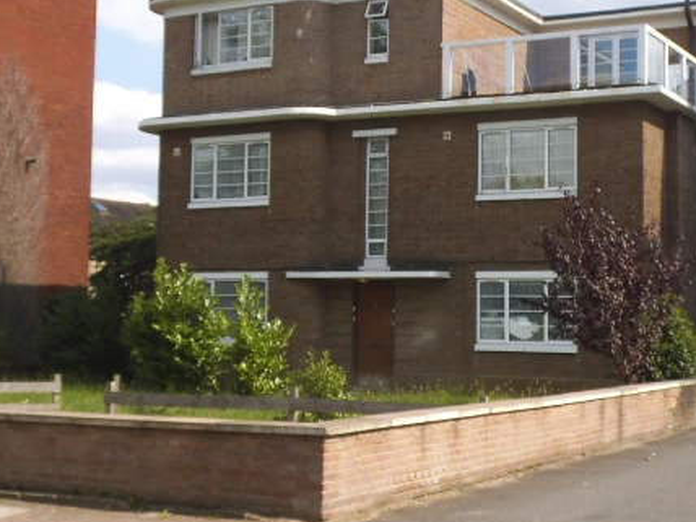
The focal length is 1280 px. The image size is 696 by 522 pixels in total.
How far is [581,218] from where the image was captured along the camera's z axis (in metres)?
21.1

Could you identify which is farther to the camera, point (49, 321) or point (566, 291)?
point (49, 321)

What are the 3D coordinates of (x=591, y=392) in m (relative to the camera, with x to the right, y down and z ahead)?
(3.26, 1.77, 17.20)

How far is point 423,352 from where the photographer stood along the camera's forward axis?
2756cm

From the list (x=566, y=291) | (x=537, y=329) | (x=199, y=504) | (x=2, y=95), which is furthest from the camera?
(x=2, y=95)

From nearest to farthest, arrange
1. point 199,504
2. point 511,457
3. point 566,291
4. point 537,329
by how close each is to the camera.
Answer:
point 199,504 → point 511,457 → point 566,291 → point 537,329

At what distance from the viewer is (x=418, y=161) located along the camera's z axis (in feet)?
91.2

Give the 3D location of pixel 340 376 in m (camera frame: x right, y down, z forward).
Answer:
(-0.11, 1.79, 19.95)

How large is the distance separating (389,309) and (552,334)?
12.5 feet

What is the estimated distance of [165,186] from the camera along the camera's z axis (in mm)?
30513

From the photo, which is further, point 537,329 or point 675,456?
point 537,329

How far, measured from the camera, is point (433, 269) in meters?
27.4

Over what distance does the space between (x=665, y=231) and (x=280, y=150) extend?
8635mm

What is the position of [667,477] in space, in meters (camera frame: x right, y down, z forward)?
(3.55, 2.40, 14.24)

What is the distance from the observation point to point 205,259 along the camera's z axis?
29647mm

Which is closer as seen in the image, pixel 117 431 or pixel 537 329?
pixel 117 431

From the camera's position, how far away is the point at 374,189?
1119 inches

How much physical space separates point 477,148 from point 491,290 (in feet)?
9.92

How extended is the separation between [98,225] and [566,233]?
109ft

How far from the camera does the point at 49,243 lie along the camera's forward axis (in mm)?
34492

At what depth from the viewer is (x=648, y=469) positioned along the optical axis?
15.0 meters

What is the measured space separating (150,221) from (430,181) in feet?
63.0

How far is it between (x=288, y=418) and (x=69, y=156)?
66.3ft
